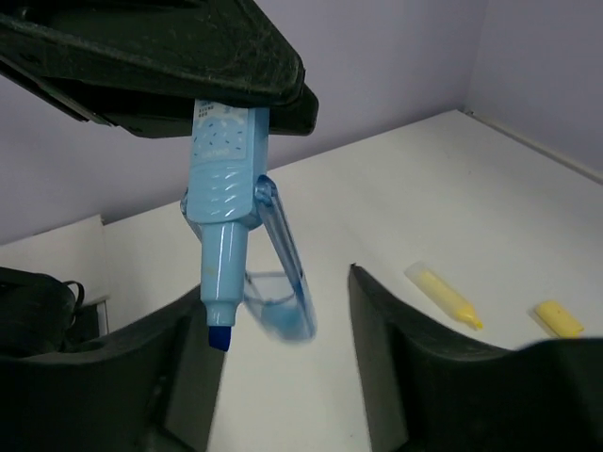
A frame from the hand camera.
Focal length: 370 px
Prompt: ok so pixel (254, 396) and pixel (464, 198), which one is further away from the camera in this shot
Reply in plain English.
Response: Depth comparison of pixel (254, 396) and pixel (464, 198): the farther is pixel (464, 198).

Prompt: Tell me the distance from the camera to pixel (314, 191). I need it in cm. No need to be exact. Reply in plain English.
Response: The estimated depth of pixel (314, 191) from the camera is 58cm.

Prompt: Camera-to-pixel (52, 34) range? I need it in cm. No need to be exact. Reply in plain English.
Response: The camera's distance to pixel (52, 34) comes out to 10cm.

